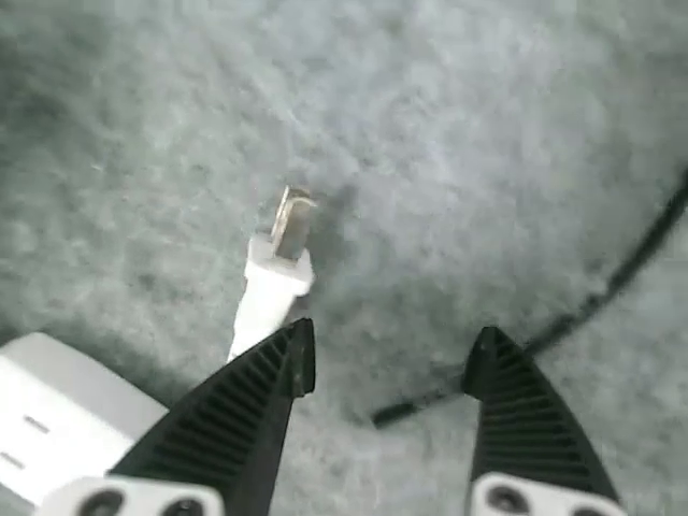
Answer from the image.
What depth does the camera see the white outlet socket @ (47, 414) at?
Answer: 113mm
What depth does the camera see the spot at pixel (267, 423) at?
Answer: 96mm
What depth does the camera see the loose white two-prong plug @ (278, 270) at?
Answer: 116mm
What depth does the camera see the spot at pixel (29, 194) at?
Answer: 118mm
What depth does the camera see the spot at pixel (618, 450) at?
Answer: 142mm
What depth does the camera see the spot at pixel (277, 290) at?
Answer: 118mm
